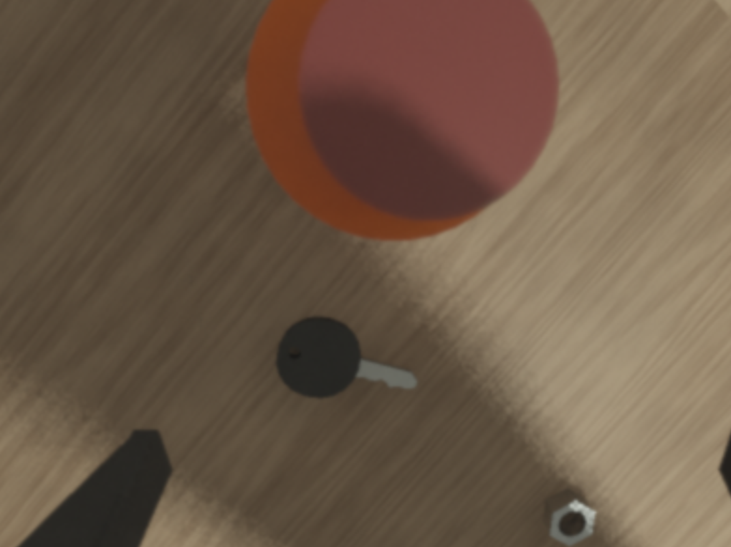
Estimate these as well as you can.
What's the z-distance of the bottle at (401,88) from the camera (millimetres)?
71 mm
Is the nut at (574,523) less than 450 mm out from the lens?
Yes
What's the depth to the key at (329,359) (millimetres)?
211 mm
